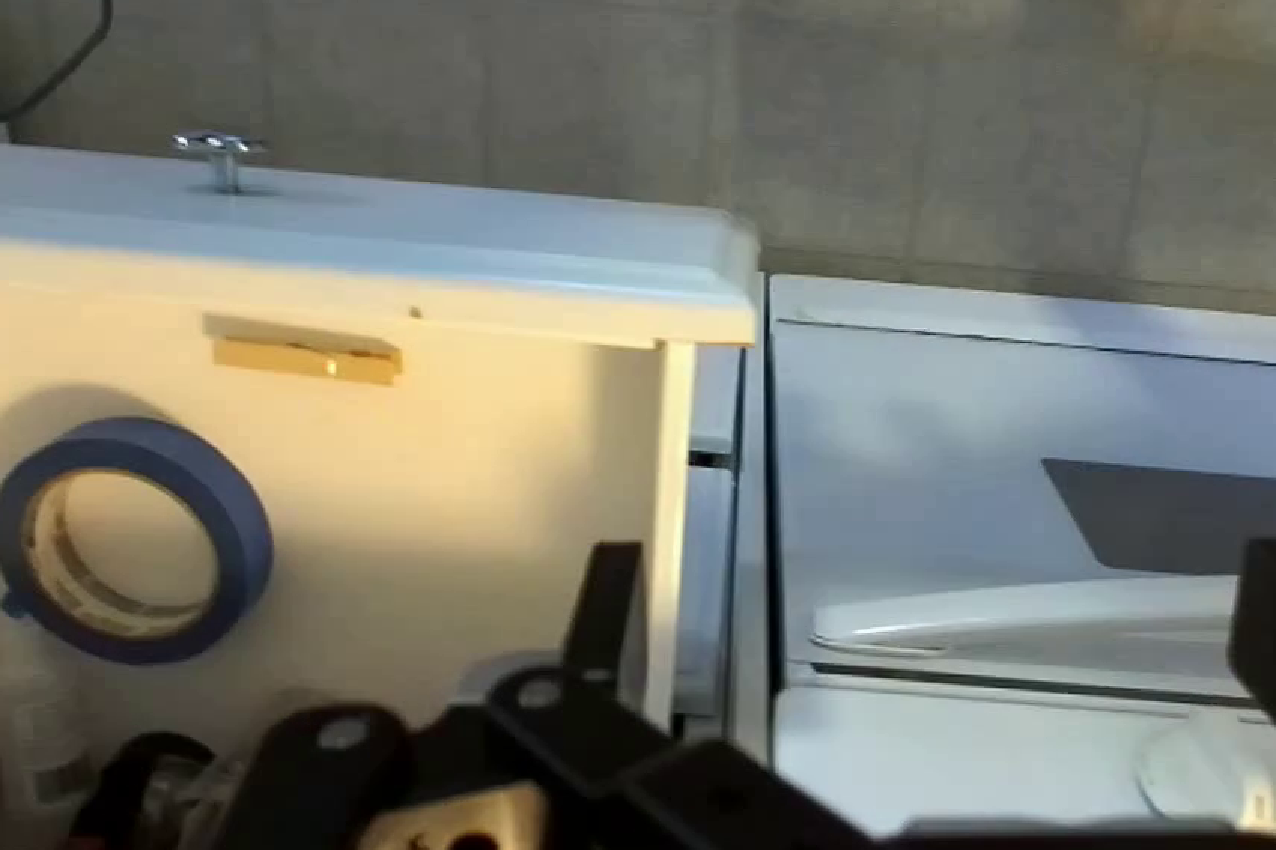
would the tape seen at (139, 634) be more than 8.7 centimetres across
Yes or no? Yes.
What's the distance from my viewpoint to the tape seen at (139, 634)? 0.481 metres.
